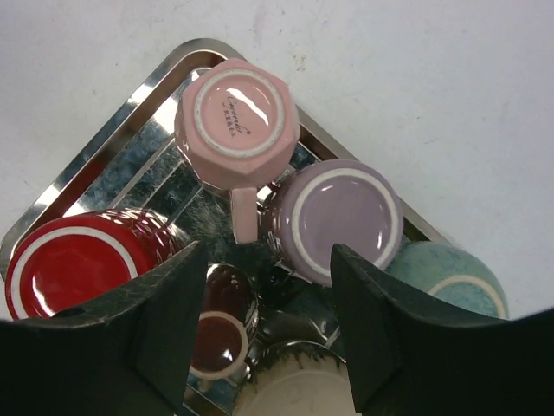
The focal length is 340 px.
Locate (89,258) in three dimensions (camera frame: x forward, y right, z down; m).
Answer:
(0.193, -0.106, 0.030)

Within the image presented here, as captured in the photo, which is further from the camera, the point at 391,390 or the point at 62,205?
the point at 62,205

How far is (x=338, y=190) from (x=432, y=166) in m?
0.150

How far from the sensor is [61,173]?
0.267 m

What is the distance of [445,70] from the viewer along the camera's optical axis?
31.8 centimetres

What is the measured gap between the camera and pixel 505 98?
327mm

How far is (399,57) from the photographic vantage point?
12.26 inches

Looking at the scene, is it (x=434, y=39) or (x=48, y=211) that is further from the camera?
(x=434, y=39)

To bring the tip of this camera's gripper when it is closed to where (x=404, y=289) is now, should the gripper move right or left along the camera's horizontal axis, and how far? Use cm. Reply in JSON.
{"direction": "right", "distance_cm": 3.8}

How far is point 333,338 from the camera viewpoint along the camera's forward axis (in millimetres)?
302

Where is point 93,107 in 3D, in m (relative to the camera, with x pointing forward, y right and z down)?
(0.275, -0.147, -0.081)

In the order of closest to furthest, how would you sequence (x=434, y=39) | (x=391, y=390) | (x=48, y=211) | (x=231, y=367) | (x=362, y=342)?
1. (x=391, y=390)
2. (x=362, y=342)
3. (x=231, y=367)
4. (x=48, y=211)
5. (x=434, y=39)

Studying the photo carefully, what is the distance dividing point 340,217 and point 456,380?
163 mm

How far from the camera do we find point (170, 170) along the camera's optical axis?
0.927 feet

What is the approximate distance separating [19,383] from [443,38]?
0.381 meters

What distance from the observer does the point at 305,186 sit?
0.211m

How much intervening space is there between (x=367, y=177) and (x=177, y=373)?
0.160m

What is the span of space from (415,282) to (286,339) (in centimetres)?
12.5

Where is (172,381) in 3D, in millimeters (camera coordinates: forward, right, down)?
(96, -29, 50)

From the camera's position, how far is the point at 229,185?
0.201m

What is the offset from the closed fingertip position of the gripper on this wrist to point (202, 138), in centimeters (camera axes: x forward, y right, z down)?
(2.7, -3.4, -5.4)

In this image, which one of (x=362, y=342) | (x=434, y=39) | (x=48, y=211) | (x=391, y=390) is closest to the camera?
(x=391, y=390)

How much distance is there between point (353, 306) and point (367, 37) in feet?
0.919

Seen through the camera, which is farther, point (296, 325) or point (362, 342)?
point (296, 325)

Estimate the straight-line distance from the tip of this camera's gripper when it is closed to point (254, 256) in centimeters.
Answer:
14.5

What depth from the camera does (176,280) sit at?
99 mm

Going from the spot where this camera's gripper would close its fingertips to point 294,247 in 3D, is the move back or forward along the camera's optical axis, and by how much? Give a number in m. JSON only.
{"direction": "forward", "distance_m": 0.063}
